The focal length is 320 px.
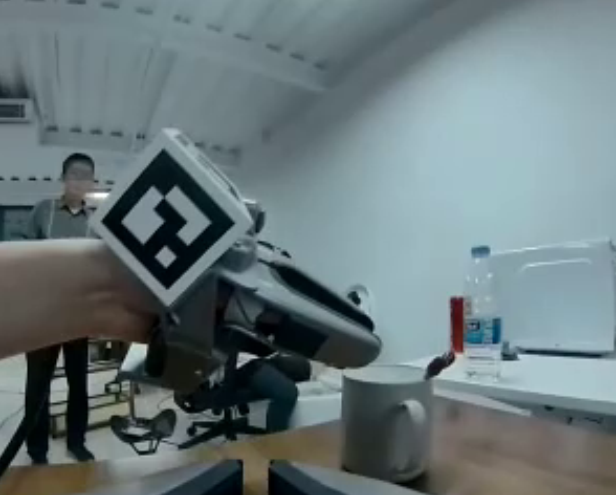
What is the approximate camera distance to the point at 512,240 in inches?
60.75

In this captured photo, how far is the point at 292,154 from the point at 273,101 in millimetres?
602

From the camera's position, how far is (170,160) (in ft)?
0.47

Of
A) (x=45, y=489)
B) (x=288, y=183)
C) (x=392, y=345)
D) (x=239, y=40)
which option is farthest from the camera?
(x=288, y=183)

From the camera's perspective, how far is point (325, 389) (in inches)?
64.02

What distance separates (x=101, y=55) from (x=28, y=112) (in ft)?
2.84

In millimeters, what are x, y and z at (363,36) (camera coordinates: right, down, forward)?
(475, -1700, 2436)

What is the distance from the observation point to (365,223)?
2398mm

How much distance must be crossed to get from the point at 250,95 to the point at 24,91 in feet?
7.22

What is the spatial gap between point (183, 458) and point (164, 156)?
30.0 centimetres

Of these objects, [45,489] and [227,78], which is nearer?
[45,489]

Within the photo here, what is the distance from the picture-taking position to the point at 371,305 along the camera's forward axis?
1.86 metres

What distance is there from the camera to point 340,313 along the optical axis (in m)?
0.23

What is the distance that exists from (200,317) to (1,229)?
5.02 m

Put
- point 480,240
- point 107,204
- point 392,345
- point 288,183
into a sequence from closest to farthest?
point 107,204, point 480,240, point 392,345, point 288,183

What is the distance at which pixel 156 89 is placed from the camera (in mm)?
2775

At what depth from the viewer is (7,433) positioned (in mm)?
1313

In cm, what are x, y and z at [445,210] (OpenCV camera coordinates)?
(81.7, -23.4, 188.7)

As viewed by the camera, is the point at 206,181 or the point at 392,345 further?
the point at 392,345

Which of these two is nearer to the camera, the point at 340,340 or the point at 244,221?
the point at 244,221

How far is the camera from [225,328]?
172 millimetres

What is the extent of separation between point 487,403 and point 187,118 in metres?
3.74

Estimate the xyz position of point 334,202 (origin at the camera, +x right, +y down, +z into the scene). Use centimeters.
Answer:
(21.8, -37.6, 269.0)
